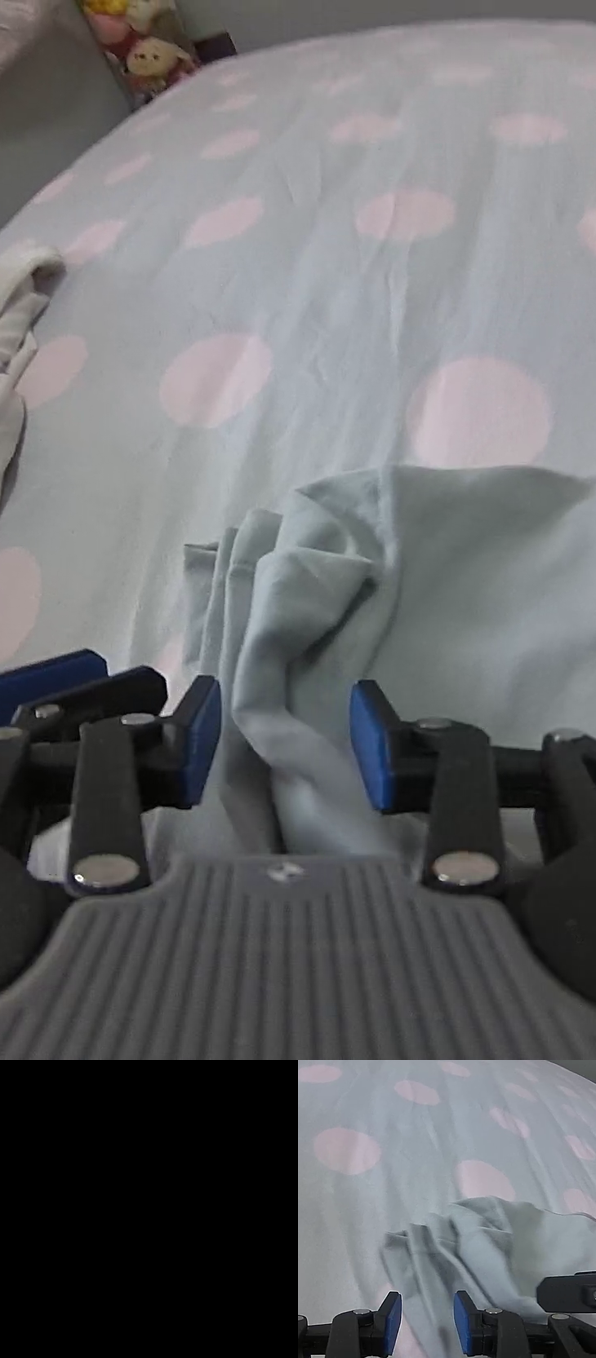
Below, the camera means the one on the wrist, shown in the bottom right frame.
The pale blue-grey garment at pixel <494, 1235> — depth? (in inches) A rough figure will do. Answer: 9 inches.
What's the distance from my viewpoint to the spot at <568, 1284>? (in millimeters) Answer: I'd say 161 millimeters.
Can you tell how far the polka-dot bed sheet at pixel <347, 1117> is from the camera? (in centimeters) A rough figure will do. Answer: Close to 33 centimeters.
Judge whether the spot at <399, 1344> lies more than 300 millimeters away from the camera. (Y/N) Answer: N
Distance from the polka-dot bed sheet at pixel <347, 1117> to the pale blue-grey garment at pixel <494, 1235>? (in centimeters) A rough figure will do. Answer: That's roughly 22 centimeters.
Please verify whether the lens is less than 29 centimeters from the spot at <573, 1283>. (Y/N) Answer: Y
